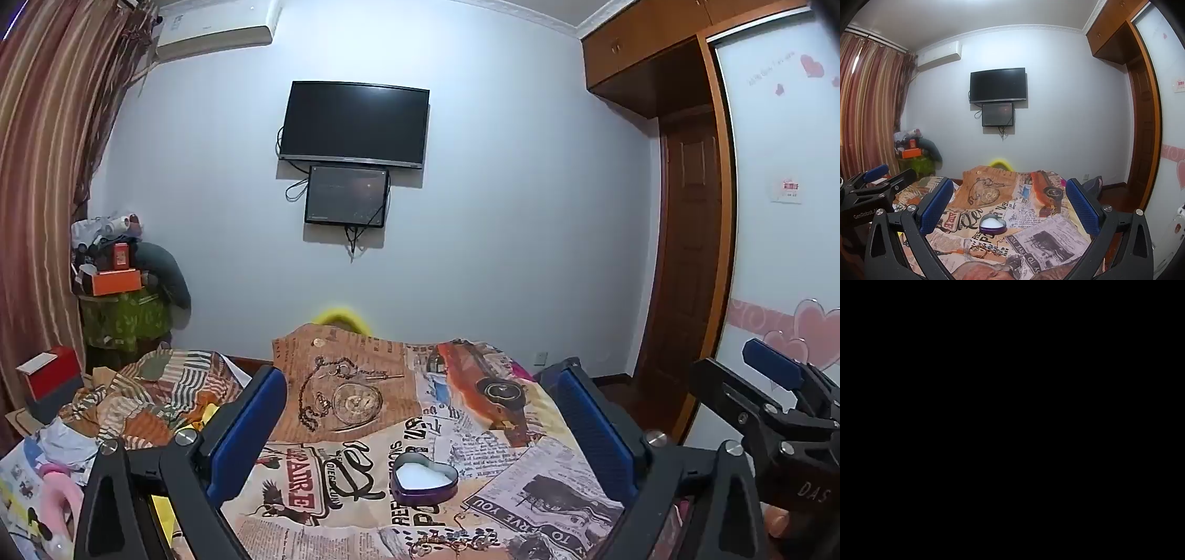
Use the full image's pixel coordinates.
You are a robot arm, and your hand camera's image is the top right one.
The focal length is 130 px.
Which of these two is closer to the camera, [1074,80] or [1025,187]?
[1025,187]

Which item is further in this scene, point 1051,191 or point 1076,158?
point 1076,158

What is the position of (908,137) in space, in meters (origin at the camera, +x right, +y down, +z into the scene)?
(-1.364, -0.067, 1.461)

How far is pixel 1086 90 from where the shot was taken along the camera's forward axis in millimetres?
1493

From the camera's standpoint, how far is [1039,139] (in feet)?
5.438

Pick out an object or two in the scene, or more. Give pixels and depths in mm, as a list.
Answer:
- tin (993, 225): 429 mm

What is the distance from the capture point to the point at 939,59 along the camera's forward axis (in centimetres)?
156.3

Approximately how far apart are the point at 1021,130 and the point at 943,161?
4.068 feet

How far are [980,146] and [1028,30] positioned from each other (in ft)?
6.253

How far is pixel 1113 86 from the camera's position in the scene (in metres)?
1.410

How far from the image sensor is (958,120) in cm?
175.8

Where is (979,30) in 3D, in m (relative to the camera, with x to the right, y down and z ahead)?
(-0.447, -1.784, 1.526)

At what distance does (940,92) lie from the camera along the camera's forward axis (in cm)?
174.8

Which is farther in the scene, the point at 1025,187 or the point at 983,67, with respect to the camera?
the point at 983,67

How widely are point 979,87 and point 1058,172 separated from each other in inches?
60.27

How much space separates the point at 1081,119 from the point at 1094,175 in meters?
0.840

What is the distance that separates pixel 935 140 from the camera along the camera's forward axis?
72.20 inches

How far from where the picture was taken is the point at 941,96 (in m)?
1.753
